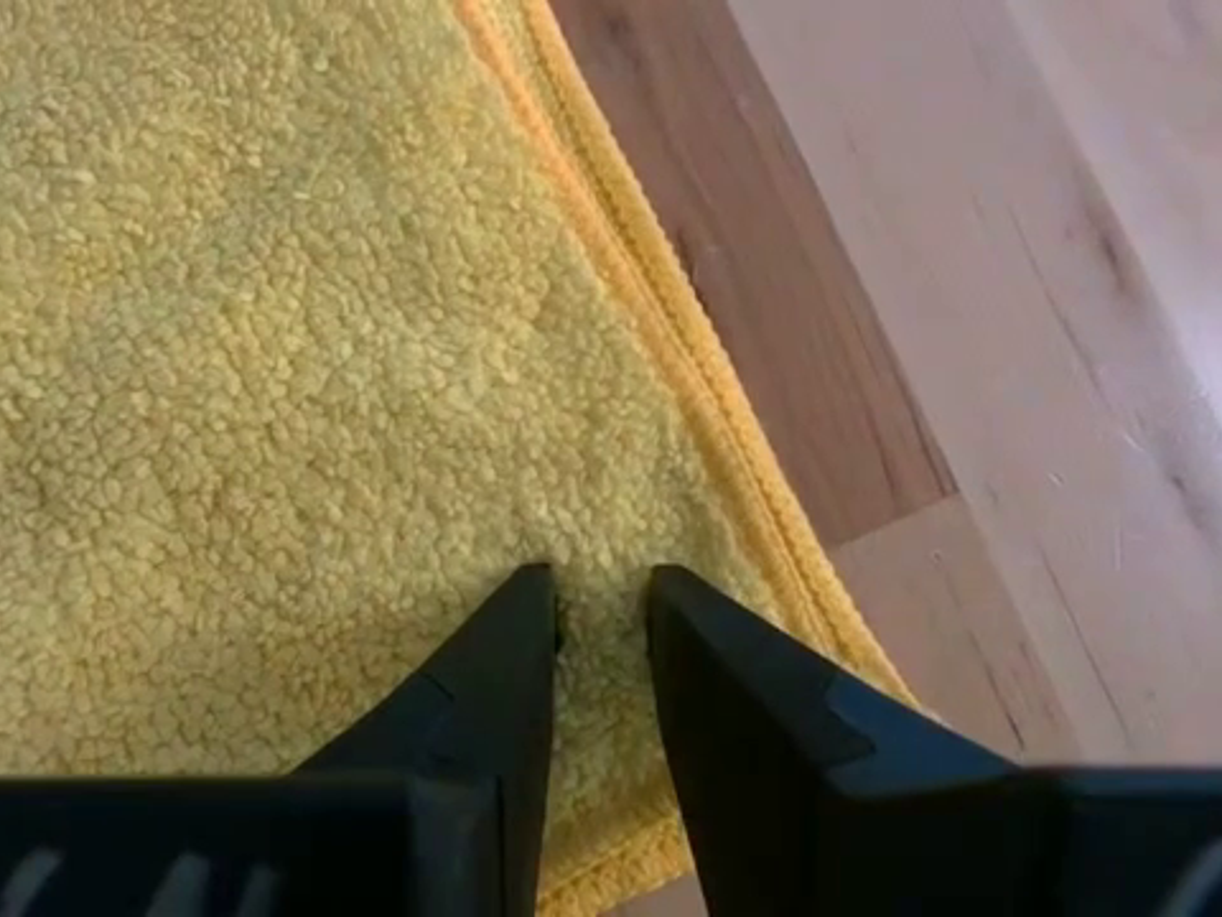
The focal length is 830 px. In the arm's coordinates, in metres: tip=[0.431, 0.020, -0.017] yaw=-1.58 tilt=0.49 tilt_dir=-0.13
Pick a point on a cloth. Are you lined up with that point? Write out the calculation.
Cloth: pixel (212, 345)
Where the gripper would land: (604, 602)
Offset right in the picture ≈ -0.050 m
Offset up in the picture ≈ 0.032 m
Picture right, in the arm's axes = (cos(yaw), sin(yaw)) = (cos(-1.58), sin(-1.58)) = (-0.009, -1.000)
Picture up, in the arm's axes = (-sin(yaw), cos(yaw)) = (1.000, -0.009)
Move = offset right × picture right + offset up × picture up = -0.050 × (-0.009, -1.000) + 0.032 × (1.000, -0.009) = (0.032, 0.050) m
Goal = tip + move = (0.431, 0.020) + (0.032, 0.050) = (0.463, 0.070) m
Distance to move = √(0.032² + 0.050²) = 0.059 m
Lined up (within 0.02 m)? 0.059 ≥ 0.02, so no
